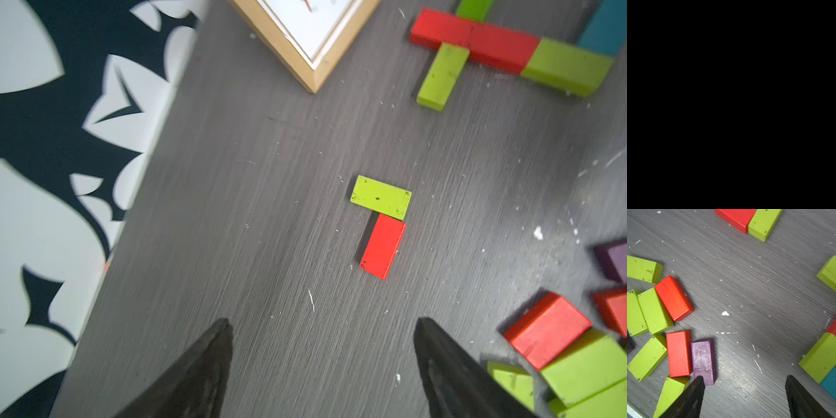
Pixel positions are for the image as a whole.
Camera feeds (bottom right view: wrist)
fingertip-to-purple block @ (703, 359) lateral offset ... 6 cm to the left
